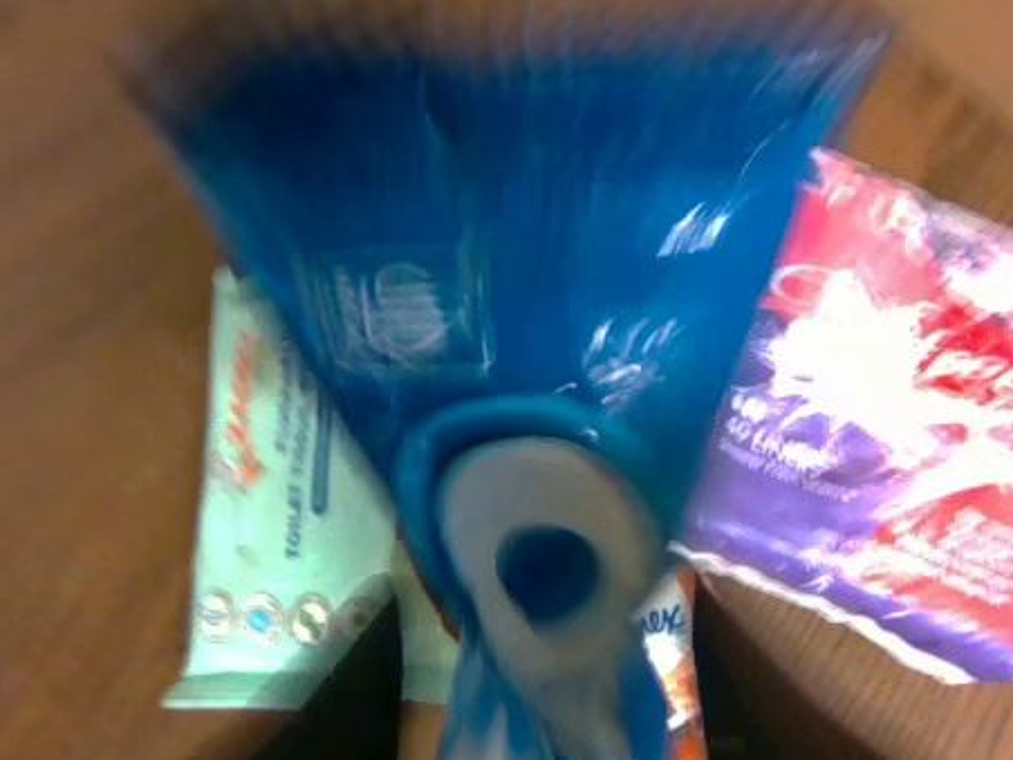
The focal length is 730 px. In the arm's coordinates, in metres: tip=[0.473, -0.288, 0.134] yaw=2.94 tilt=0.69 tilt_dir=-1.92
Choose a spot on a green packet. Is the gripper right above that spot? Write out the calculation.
Green packet: at (301, 559)
Going straight down, the gripper lands at: (478, 586)
Error right in the image ≈ -0.053 m
Error up in the image ≈ 0.009 m
Image right, in the arm's axes = (cos(yaw), sin(yaw)) = (cos(2.94), sin(2.94)) = (-0.980, 0.200)
Image up, in the arm's axes = (-sin(yaw), cos(yaw)) = (-0.200, -0.980)
Move = error right · image right + error up · image up = -0.053 · (-0.980, 0.200) + 0.009 · (-0.200, -0.980) = (0.050, -0.019) m
New position = tip + move = (0.473, -0.288) + (0.050, -0.019) = (0.523, -0.307) m
Distance to move = √(0.050² + (-0.019)²) = 0.053 m
Lined up (within 0.02 m)? 0.053 ≥ 0.02, so no
